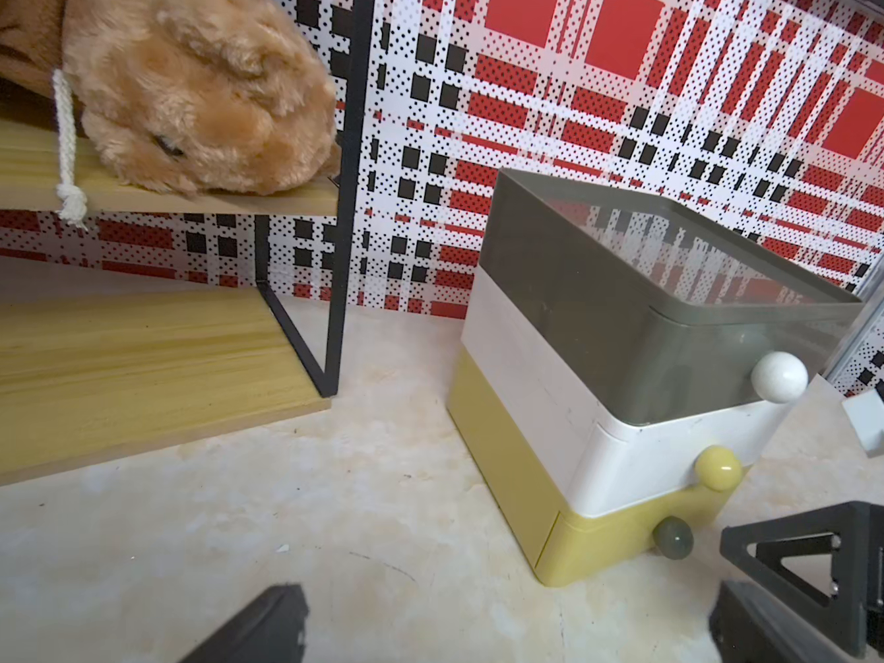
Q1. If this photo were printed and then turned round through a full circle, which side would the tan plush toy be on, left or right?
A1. Left.

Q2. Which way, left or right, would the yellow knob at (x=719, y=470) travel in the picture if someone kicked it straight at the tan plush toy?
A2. Left.

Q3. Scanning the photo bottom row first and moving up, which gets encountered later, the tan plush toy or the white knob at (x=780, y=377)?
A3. The tan plush toy.

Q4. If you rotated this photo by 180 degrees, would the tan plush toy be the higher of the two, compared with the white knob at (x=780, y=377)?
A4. No.

